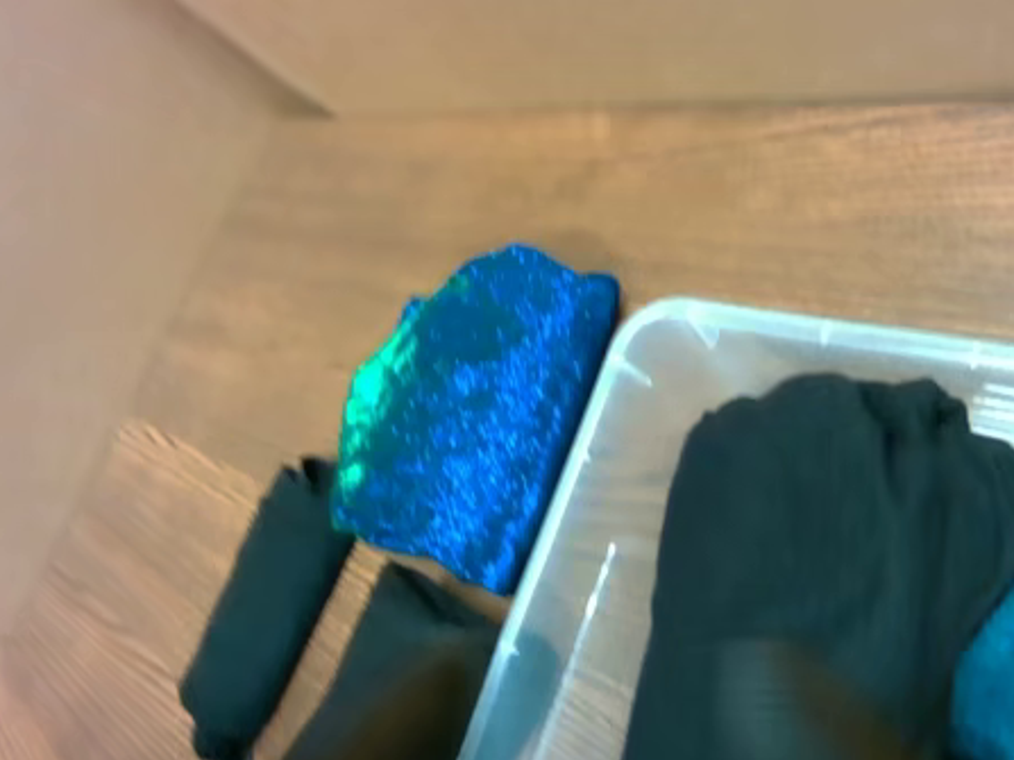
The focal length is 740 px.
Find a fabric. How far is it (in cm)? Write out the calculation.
Location: (470, 391)
Edge pixels: (408, 552), (523, 248)
Size in the image = sqrt((523 - 408)**2 + (552 - 248)**2) = 325 px
Physical size ~ 20.5 cm
Depth = focal length * physical size / size in the image = 740 * 20.5 / 325 = 46.7 cm
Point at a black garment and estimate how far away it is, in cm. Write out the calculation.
Location: (854, 511)
Edge pixels: (658, 568), (978, 624)
Size in the image = sqrt((978 - 658)**2 + (624 - 568)**2) = 325 px
Physical size ~ 11.9 cm
Depth = focal length * physical size / size in the image = 740 * 11.9 / 325 = 27.1 cm
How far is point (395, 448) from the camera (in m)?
0.459
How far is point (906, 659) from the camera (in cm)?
23.7
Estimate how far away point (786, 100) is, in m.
0.483
